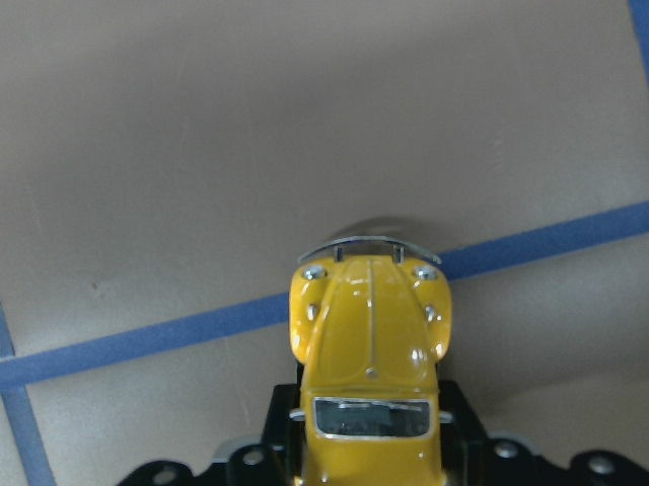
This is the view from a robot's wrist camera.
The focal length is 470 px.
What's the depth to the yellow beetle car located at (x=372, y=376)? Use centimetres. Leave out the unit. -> 12.3
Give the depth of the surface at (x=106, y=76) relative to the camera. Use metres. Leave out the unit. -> 0.163
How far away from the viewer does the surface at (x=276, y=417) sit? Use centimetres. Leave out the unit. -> 13.4
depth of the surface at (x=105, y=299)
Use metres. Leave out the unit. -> 0.168
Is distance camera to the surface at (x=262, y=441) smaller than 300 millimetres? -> Yep
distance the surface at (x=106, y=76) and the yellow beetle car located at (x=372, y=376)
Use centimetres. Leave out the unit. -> 13.5
